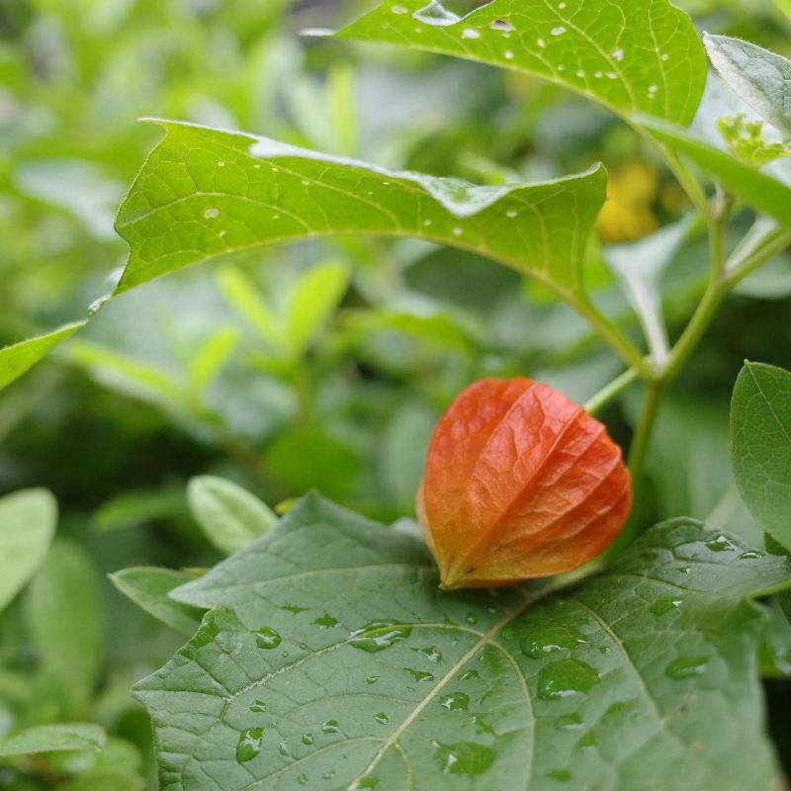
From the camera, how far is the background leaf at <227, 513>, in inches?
Along the camera's viewing axis, the background leaf at <227, 513> is 12.8 in out.
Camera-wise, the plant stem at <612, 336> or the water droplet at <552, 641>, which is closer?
Between the plant stem at <612, 336> and the water droplet at <552, 641>, the lens is nearest to the water droplet.
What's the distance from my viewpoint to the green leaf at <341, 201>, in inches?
Looking through the camera, the green leaf at <341, 201> is about 11.2 in away.
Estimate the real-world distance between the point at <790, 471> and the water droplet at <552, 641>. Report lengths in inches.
The segment joining the point at <790, 471> and the water droplet at <552, 641> has a length of 2.4 in.
